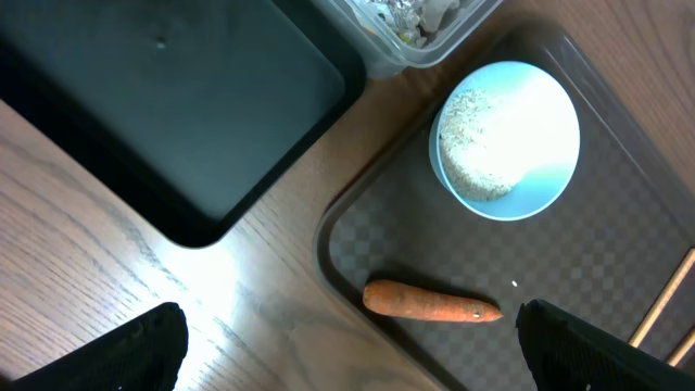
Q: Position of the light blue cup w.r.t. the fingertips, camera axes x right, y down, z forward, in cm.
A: (13.0, -12.7, 18.7)
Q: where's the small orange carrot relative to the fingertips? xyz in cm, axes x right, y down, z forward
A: (3.7, 4.9, 18.8)
